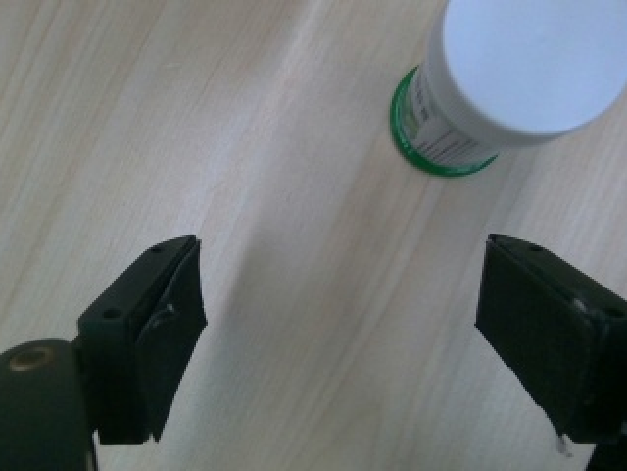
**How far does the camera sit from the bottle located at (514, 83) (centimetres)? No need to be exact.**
9 cm

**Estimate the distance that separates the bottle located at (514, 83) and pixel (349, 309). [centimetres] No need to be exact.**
8 cm

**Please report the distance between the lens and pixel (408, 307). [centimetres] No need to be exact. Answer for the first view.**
14 cm

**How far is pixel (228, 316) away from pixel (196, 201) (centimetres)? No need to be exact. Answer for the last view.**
4 cm

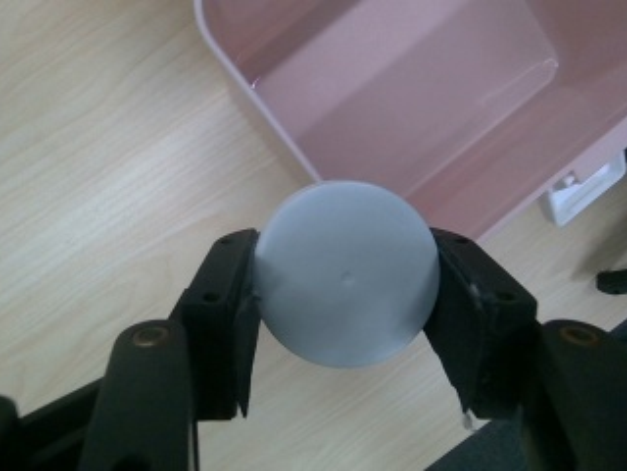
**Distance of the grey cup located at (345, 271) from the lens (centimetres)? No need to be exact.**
9 cm

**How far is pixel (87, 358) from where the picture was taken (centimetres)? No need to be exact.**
29 cm

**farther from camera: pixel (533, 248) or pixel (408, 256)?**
Pixel (533, 248)

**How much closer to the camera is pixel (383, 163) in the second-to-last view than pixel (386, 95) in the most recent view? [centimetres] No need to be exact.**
16 cm

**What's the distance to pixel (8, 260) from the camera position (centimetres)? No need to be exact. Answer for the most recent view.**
28 cm

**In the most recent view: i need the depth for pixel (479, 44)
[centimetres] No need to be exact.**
31 cm

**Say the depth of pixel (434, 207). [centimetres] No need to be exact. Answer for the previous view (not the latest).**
14 cm

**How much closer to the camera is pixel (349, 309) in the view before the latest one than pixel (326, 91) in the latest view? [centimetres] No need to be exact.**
15 cm

